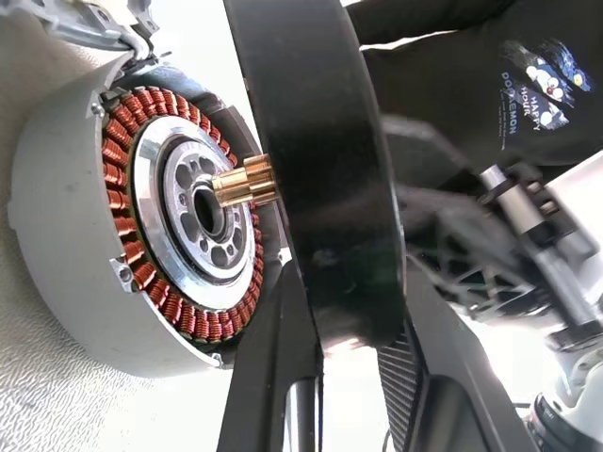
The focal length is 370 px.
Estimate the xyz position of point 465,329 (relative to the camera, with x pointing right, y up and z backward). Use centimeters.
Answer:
(2.9, -1.8, -6.5)

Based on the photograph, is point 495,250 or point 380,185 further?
point 495,250

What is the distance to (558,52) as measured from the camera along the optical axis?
49.7cm

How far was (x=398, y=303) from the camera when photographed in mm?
62

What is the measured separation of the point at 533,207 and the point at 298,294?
96 mm

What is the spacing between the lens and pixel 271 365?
60 mm

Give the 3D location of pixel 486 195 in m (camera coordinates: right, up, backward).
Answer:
(0.068, 0.012, -0.133)

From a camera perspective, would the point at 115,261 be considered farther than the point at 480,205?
No

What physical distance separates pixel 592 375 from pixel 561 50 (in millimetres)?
482

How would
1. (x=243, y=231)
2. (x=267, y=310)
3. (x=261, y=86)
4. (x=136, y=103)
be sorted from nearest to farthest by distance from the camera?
(x=261, y=86) → (x=267, y=310) → (x=136, y=103) → (x=243, y=231)

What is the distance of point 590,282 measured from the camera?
0.126m

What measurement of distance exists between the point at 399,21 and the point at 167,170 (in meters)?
0.589

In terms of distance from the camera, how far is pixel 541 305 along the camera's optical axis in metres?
0.124

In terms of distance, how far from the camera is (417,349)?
0.200 ft

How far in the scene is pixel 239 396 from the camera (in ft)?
0.188

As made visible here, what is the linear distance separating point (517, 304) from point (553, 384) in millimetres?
132

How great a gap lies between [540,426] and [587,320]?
154 mm

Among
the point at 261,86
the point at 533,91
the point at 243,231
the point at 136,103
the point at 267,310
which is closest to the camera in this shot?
the point at 261,86

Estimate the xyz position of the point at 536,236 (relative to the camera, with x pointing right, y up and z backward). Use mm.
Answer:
(78, -3, -120)

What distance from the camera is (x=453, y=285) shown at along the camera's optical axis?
0.405 feet

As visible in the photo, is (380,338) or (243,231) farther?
(243,231)

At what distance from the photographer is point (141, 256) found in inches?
4.04

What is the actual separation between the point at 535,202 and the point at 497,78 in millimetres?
492
